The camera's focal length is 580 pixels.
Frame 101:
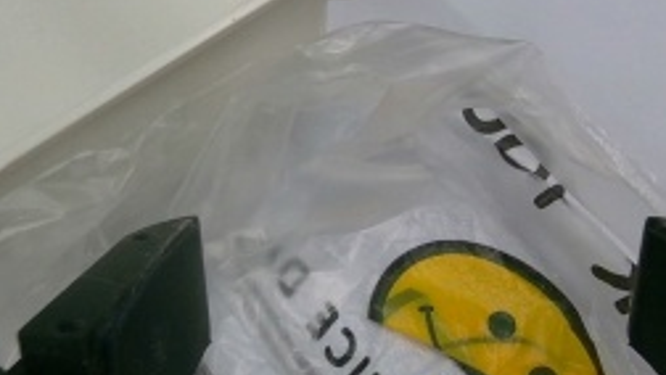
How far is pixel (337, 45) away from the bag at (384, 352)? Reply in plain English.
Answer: Straight-line distance, pixel (337, 45) to the bag at (384, 352): 0.119 m.
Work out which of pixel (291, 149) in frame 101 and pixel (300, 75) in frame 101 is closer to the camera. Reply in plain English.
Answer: Comparing pixel (291, 149) in frame 101 and pixel (300, 75) in frame 101, the smaller distance from the camera belongs to pixel (300, 75) in frame 101.
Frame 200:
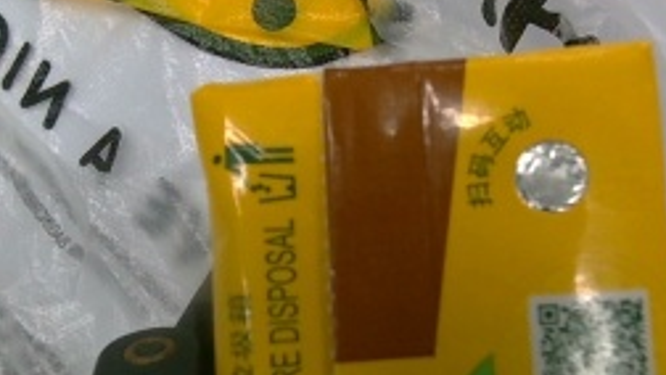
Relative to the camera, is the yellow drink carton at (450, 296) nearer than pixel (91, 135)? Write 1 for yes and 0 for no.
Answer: 1
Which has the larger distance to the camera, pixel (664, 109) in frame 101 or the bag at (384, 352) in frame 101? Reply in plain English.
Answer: Comparing how far pixel (664, 109) in frame 101 and the bag at (384, 352) in frame 101 are from the camera, the farther is pixel (664, 109) in frame 101.
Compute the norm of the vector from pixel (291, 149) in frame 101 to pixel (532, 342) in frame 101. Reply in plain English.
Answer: The estimated distance from pixel (532, 342) in frame 101 to pixel (291, 149) in frame 101 is 0.126 m.
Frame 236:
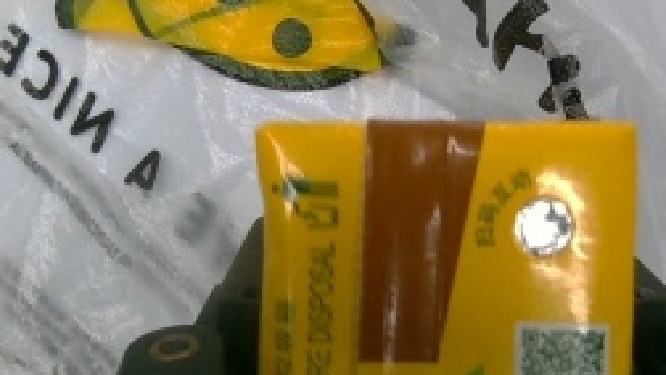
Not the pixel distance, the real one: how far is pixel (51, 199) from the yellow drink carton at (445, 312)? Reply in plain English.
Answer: The direct distance between pixel (51, 199) and the yellow drink carton at (445, 312) works out to 0.155 m.
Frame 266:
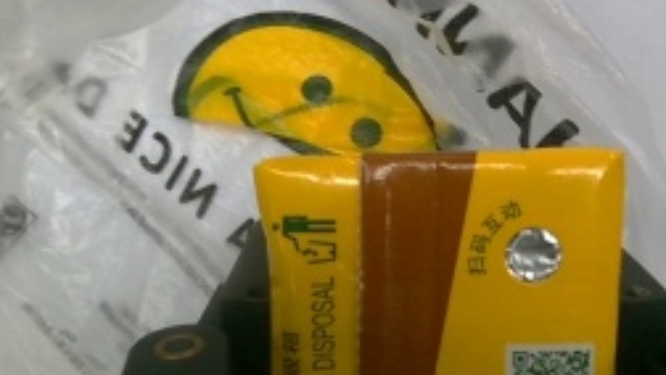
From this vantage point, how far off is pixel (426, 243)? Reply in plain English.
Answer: The photo places pixel (426, 243) at a depth of 0.069 m.
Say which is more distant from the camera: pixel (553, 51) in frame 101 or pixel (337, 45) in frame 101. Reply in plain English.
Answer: Between pixel (553, 51) in frame 101 and pixel (337, 45) in frame 101, the greater distance from the camera belongs to pixel (553, 51) in frame 101.
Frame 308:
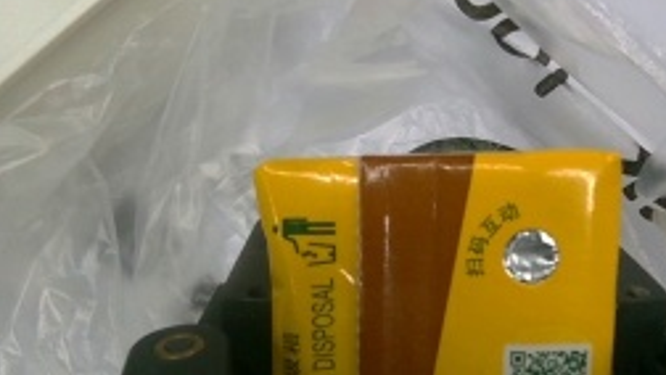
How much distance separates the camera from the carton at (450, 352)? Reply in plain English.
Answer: Along the camera's viewing axis, the carton at (450, 352) is 0.070 m out.
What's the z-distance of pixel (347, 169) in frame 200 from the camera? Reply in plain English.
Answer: Along the camera's viewing axis, pixel (347, 169) in frame 200 is 0.067 m out.
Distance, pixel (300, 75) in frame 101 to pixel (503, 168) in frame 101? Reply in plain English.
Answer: The estimated distance from pixel (503, 168) in frame 101 to pixel (300, 75) in frame 101 is 0.103 m.
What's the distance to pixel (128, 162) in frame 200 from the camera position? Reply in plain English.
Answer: Pixel (128, 162) in frame 200 has a depth from the camera of 0.162 m.
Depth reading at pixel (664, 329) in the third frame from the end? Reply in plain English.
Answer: From the lens, pixel (664, 329) in the third frame from the end is about 0.074 m away.
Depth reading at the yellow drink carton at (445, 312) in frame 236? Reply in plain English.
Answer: The yellow drink carton at (445, 312) in frame 236 is at a depth of 0.068 m.
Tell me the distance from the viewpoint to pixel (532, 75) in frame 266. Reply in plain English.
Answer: Measured from the camera, pixel (532, 75) in frame 266 is 0.181 m away.
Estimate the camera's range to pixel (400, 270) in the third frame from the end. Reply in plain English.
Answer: The camera is separated from pixel (400, 270) in the third frame from the end by 0.069 m.
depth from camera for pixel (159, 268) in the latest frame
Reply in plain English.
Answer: Measured from the camera, pixel (159, 268) in the latest frame is 0.234 m away.
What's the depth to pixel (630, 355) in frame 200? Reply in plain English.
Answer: The camera is separated from pixel (630, 355) in frame 200 by 0.061 m.
